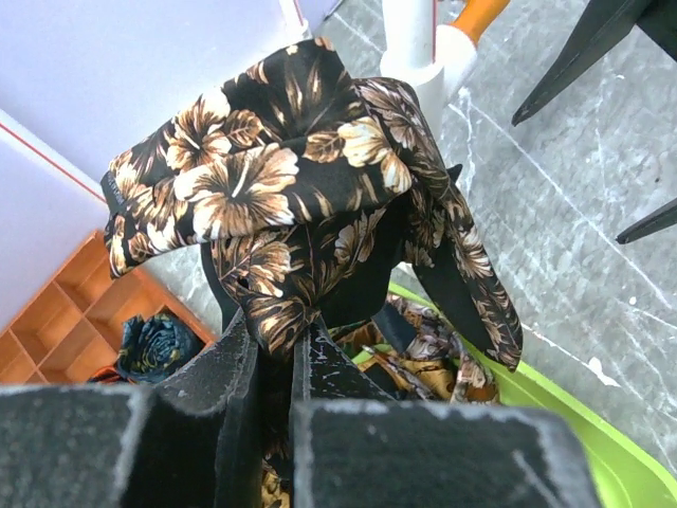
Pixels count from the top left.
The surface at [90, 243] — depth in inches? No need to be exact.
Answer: About 24 inches
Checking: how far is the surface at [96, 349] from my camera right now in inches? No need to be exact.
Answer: About 23 inches
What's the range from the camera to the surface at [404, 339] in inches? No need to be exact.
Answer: About 18 inches
